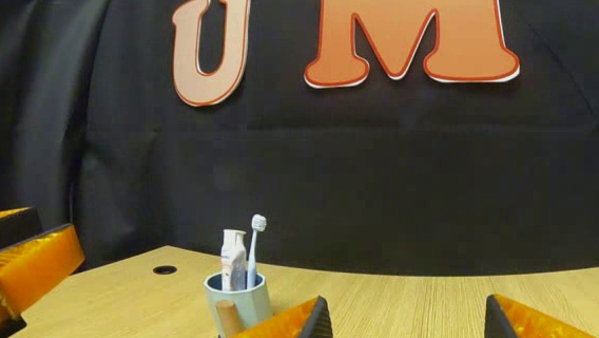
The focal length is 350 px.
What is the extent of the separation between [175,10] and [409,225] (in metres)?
0.777

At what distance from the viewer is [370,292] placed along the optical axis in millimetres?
512

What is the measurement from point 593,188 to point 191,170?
0.800 metres

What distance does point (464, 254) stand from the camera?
515 mm

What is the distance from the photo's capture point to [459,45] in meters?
0.456

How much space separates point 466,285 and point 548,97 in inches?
14.84

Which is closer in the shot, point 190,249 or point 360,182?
point 360,182

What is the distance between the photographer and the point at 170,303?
0.497 meters

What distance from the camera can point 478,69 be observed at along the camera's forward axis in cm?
45.0

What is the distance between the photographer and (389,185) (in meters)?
0.552

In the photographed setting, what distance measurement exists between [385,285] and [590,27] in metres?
0.612

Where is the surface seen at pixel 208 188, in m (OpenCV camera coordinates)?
(-0.204, 0.048, 0.732)

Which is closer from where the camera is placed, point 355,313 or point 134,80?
point 355,313

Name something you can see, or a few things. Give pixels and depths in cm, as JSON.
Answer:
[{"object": "wall", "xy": [462, 180], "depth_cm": 49.6}]

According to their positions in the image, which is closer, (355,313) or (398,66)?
(355,313)

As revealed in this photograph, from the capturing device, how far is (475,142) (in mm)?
477

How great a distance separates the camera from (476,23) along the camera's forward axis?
436 millimetres

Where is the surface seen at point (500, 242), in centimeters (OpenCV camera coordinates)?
(32.8, 14.6, 48.4)
